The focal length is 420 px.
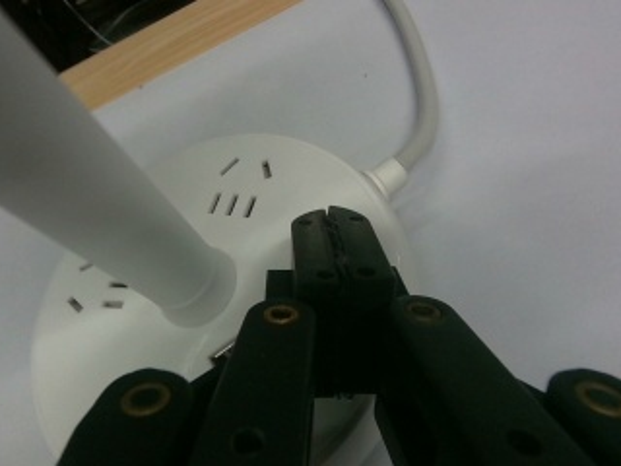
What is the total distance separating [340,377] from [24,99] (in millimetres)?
70

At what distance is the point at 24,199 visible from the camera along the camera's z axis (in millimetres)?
67

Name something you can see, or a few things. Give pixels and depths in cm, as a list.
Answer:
- stem [53,158]: 6.5 cm

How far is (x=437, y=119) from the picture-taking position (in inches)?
6.45

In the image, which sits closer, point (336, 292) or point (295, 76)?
point (336, 292)

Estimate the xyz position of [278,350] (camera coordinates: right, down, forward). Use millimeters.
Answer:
(-5, 17, 62)

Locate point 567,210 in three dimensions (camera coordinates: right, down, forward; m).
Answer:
(0.080, -0.007, 0.135)

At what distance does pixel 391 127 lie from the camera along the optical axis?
6.61 inches

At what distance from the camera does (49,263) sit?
0.181 m

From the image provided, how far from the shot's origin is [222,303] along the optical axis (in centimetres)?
11.3

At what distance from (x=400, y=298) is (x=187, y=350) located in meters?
0.062

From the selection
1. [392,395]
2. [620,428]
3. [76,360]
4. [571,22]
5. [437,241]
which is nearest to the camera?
[620,428]

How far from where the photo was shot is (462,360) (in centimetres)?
6.2

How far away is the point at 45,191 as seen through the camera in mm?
68

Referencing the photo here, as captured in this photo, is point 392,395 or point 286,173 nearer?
point 392,395

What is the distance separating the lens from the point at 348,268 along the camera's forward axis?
79mm

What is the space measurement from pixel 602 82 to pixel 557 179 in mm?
45

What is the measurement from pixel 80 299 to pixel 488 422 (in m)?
0.121
